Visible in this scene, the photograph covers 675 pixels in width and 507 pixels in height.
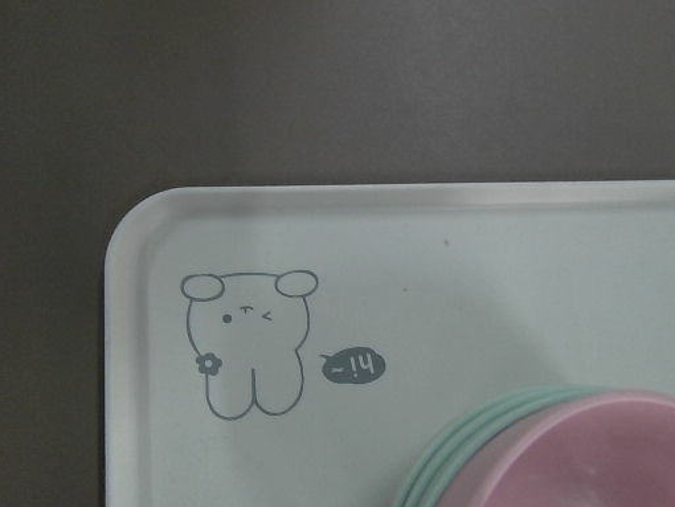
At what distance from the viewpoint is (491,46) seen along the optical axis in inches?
12.13

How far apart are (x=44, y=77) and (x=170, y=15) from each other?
6.3cm

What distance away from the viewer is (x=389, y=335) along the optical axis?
27.6 centimetres

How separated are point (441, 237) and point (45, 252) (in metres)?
0.174

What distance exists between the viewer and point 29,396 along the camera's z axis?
25.5 cm

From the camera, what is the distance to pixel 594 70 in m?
0.313

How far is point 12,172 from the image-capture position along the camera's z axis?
271 millimetres

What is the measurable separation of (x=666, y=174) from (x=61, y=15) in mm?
300

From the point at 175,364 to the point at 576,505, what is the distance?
18.0 centimetres

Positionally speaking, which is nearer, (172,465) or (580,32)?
(172,465)

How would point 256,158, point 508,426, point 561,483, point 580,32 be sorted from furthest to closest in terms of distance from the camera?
point 580,32 > point 256,158 > point 561,483 > point 508,426

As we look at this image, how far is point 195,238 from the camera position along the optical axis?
0.274 m

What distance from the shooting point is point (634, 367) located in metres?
0.286

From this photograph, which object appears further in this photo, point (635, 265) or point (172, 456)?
point (635, 265)

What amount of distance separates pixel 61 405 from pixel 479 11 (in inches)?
10.52

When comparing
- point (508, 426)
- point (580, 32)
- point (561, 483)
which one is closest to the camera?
point (508, 426)

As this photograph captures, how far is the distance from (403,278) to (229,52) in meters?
0.133

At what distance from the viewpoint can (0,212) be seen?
26.7 centimetres

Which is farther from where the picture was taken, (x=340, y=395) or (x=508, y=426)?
(x=340, y=395)

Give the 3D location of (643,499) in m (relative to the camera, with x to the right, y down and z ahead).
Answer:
(0.125, 0.100, 0.244)

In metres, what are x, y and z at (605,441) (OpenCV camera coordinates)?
(0.103, 0.072, 0.231)

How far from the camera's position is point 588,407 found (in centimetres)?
21.0

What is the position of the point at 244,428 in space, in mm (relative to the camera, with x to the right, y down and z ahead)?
(-40, 74, 262)
